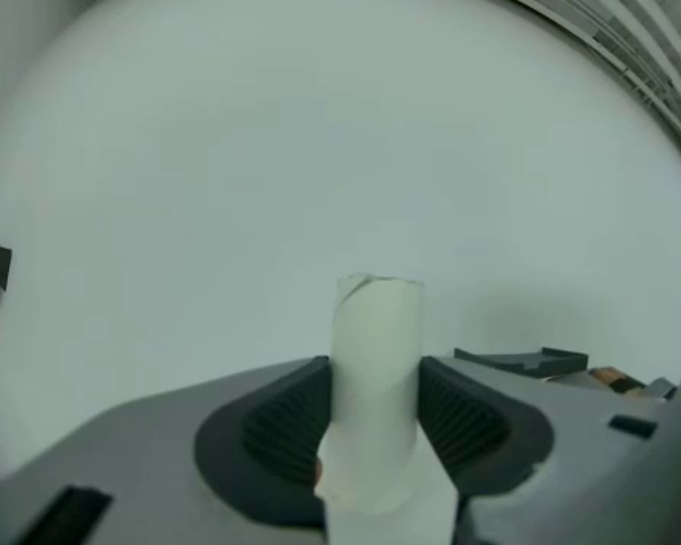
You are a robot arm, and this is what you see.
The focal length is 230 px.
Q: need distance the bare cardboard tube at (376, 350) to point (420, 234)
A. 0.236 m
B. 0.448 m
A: A
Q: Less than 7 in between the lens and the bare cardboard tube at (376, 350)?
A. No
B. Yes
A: B
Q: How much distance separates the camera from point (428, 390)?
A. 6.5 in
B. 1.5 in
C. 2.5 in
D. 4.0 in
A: D
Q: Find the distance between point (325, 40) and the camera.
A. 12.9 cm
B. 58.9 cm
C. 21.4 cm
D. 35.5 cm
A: D
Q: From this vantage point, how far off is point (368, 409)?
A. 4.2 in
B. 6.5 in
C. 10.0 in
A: A
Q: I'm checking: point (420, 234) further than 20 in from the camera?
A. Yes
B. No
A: B
